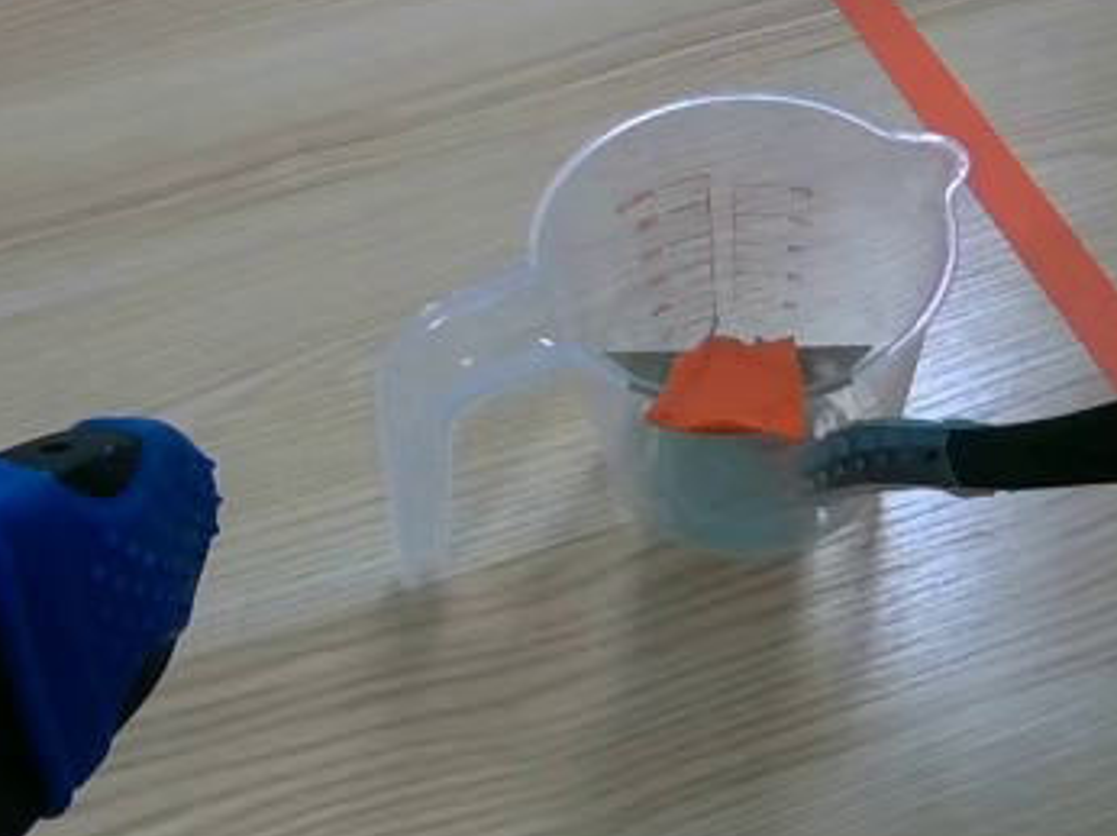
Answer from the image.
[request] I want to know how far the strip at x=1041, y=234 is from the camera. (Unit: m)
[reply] 0.387
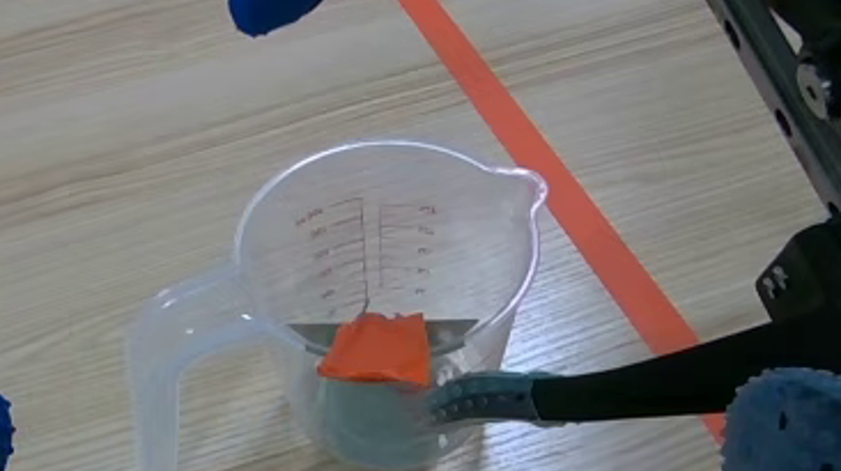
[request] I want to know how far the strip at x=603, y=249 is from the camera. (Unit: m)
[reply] 0.383
